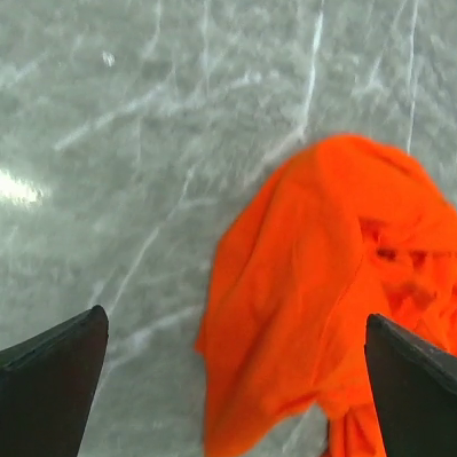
fingers to the orange cloth at (349, 236) forward along the gripper's axis (m) = 0.116
the orange cloth at (349, 236) horizontal offset from tool tip (m; positive means right) = 0.066
